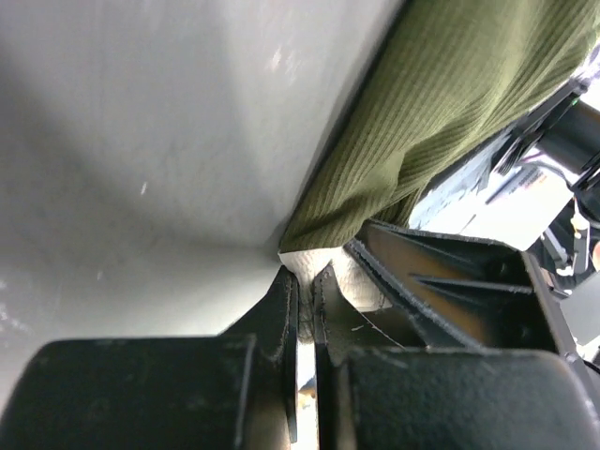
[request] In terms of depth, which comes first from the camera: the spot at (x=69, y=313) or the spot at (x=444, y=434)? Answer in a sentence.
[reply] Checking the spot at (x=69, y=313) against the spot at (x=444, y=434), the one with less depth is the spot at (x=444, y=434).
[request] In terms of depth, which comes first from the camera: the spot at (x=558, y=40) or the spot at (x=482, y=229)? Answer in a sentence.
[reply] Checking the spot at (x=558, y=40) against the spot at (x=482, y=229), the one with less depth is the spot at (x=558, y=40).
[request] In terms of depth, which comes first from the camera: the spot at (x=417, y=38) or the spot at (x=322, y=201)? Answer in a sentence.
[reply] Checking the spot at (x=417, y=38) against the spot at (x=322, y=201), the one with less depth is the spot at (x=417, y=38).
